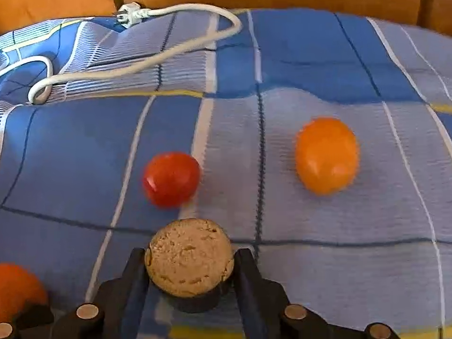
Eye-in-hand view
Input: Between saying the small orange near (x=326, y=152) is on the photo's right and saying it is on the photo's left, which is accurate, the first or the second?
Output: The first
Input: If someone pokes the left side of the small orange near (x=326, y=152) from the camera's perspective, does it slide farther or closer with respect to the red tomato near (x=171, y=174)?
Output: Farther
